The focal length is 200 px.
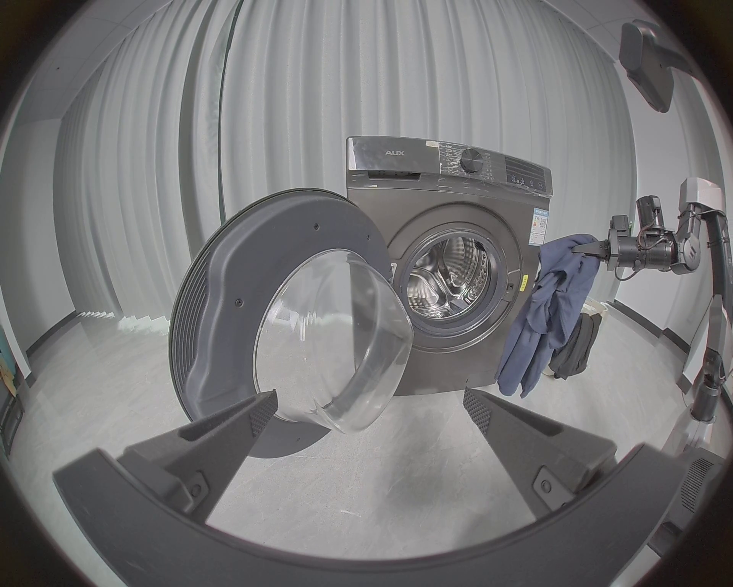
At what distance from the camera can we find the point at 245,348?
18.3cm

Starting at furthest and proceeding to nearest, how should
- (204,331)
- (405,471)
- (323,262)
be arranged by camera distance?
(405,471)
(323,262)
(204,331)

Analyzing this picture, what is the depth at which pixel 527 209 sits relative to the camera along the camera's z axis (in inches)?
16.92

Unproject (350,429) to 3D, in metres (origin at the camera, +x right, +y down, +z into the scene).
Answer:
(-0.021, 0.181, 0.230)

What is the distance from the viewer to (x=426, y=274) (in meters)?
0.829

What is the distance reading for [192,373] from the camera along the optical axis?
14.3 centimetres

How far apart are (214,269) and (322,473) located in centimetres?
62.3

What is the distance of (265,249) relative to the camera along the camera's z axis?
183mm

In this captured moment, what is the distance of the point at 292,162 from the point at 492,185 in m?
0.883

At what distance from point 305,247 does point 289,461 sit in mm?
643

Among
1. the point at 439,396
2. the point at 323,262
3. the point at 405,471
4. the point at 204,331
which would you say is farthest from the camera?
the point at 439,396

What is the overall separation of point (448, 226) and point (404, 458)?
0.685 metres

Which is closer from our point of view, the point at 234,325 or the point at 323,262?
the point at 234,325

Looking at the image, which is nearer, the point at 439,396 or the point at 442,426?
the point at 442,426

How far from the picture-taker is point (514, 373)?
16.80 inches

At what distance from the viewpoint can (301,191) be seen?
0.715ft

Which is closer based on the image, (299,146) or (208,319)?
(208,319)

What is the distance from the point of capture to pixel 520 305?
21.75 inches

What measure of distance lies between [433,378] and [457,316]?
239 mm

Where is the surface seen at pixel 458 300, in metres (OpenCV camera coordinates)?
(0.409, 0.036, 0.831)

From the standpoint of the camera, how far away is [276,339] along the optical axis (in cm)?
20.8

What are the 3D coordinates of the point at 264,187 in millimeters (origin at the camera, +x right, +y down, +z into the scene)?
(-518, -538, 869)
